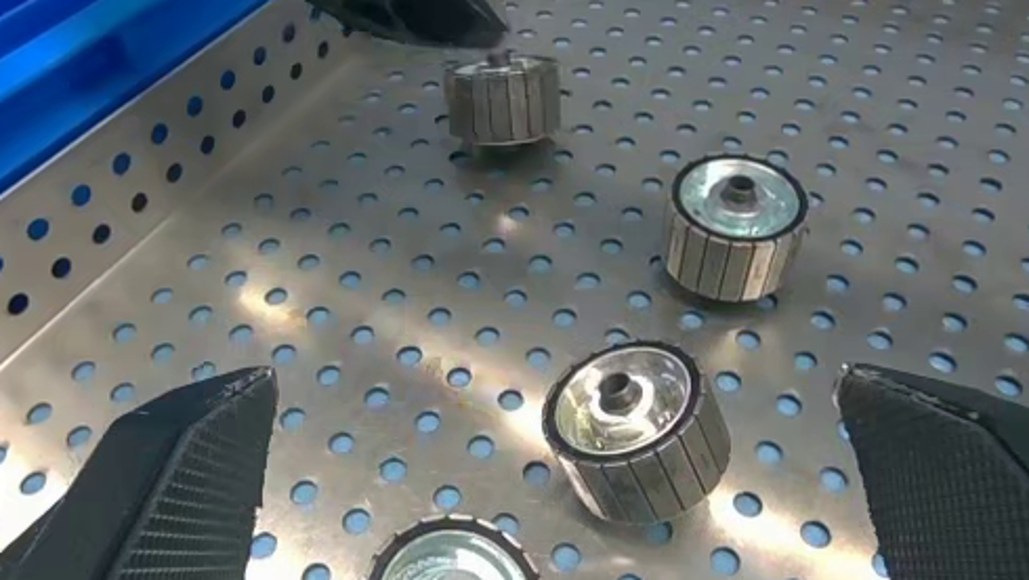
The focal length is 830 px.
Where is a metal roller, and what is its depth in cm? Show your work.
Position in the image: (633, 425)
Edges: (599, 354), (679, 514)
Size in pixels = sqrt((679 - 599)**2 + (514 - 354)**2) = 179 px
Physical size ~ 4.2 cm
Distance = focal length * physical size / size in pixels = 830 * 4.2 / 179 = 19.5 cm
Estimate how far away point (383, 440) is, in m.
0.218
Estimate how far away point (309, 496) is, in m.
0.209
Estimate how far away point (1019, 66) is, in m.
0.311
